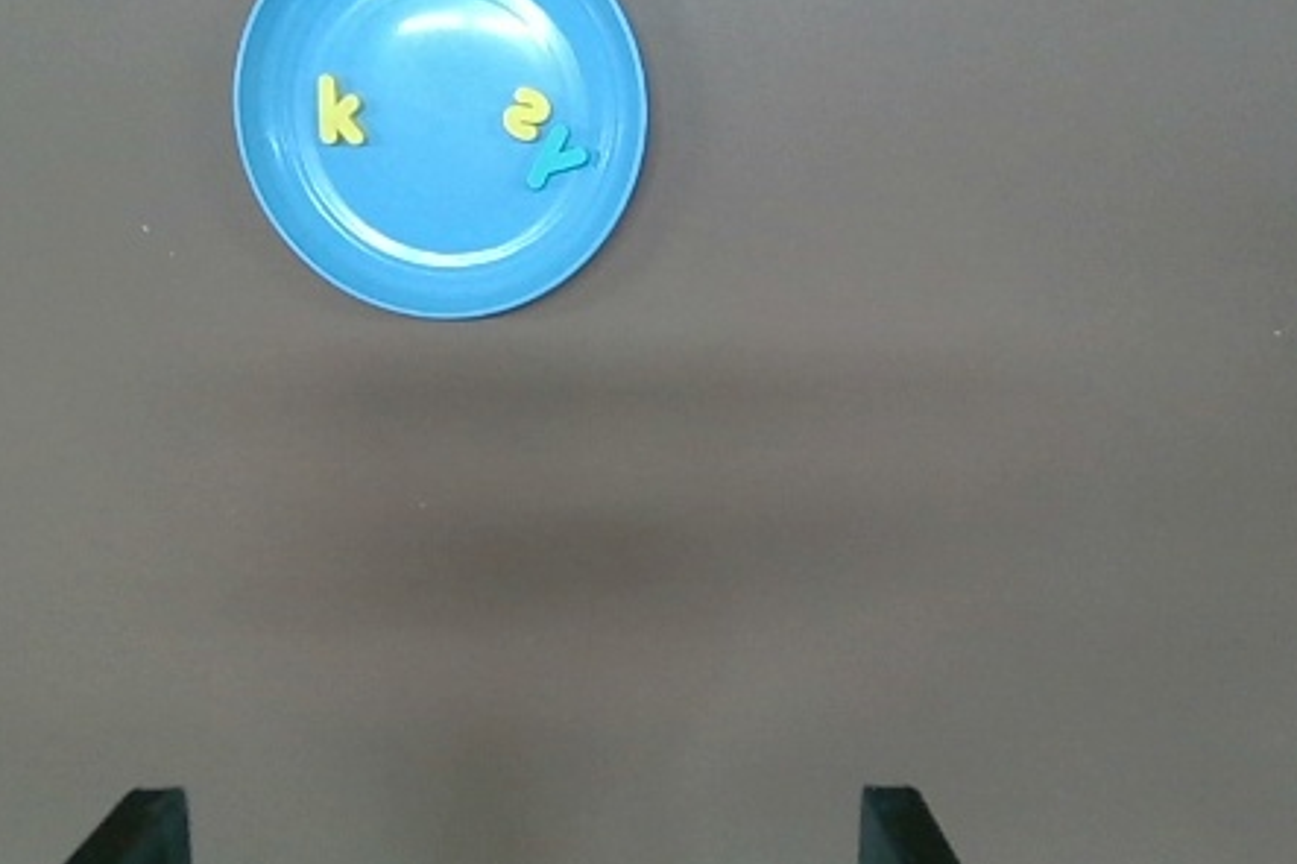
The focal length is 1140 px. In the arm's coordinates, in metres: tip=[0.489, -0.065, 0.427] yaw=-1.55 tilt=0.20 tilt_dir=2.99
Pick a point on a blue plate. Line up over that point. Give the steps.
Blue plate: pixel (440, 241)
Where the gripper would land: (608, 268)
Offset right in the image ≈ -0.085 m
Offset up in the image ≈ 0.017 m
Image right, in the arm's axes = (cos(yaw), sin(yaw)) = (cos(-1.55), sin(-1.55)) = (0.021, -1.000)
Image up, in the arm's axes = (-sin(yaw), cos(yaw)) = (1.000, 0.021)
Move = offset right × image right + offset up × image up = -0.085 × (0.021, -1.000) + 0.017 × (1.000, 0.021) = (0.015, 0.085) m
New position = tip + move = (0.489, -0.065) + (0.015, 0.085) = (0.504, 0.020) m
Distance to move = √(0.015² + 0.085²) = 0.086 m
Already lined up (within 0.02 m)? 0.086 ≥ 0.02, so no
